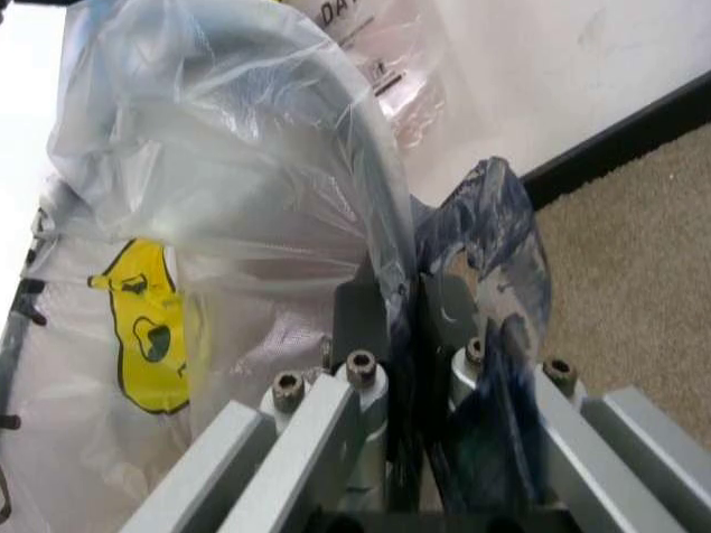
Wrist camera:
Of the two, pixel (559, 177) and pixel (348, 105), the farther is pixel (559, 177).
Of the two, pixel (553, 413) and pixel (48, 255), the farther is pixel (48, 255).
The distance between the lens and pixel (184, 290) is 17.5 centimeters.
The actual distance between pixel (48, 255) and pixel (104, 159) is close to 5.6 centimeters.
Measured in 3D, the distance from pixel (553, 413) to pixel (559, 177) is 49.3 centimeters.
